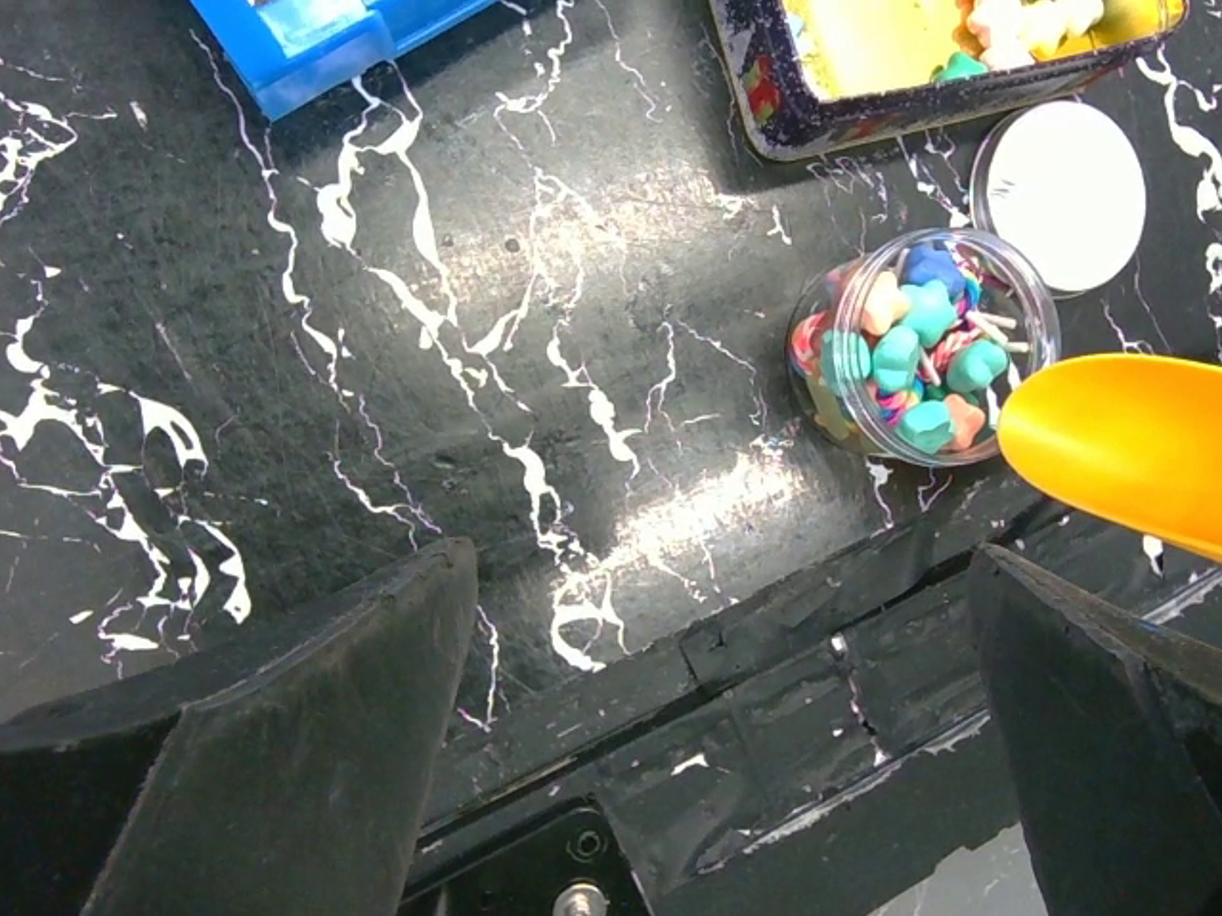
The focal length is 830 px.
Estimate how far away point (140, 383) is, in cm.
26.3
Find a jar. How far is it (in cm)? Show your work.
Pixel: (867, 312)
Edge pixels: (786, 347), (1058, 347)
Size in pixels = 1058 - 786 = 272 px
Actual size ≈ 10.0 cm
Distance from the camera = focal length · actual size / size in pixels = 830 · 10.0 / 272 = 30.5 cm
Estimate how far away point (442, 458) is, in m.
0.292
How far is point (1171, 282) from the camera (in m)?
0.388
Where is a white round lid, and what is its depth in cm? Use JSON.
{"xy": [1058, 180], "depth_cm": 35.4}
